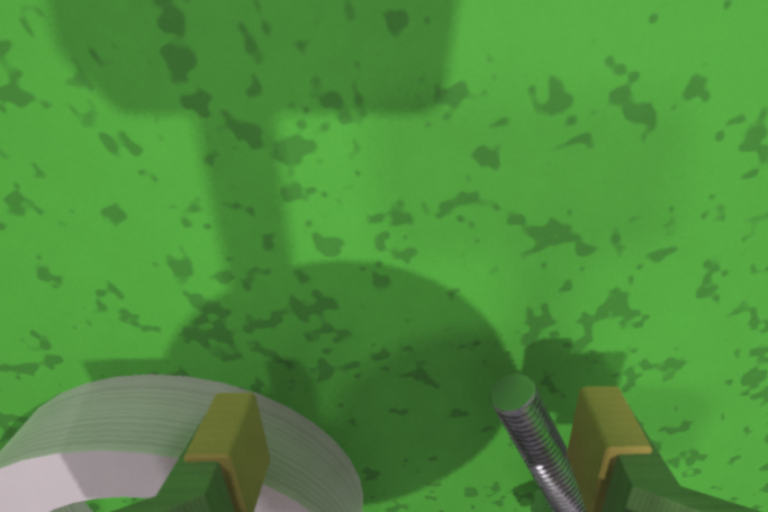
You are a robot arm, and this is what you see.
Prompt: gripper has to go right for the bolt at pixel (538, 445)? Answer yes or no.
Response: yes

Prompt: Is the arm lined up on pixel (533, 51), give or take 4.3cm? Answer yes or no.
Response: no

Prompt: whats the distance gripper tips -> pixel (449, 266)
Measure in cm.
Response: Estimated at 3.8cm.

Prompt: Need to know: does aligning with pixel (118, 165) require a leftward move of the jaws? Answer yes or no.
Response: yes

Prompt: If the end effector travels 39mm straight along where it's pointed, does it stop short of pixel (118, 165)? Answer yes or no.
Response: no

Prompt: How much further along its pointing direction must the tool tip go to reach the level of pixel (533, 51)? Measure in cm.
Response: 1.8cm ahead.

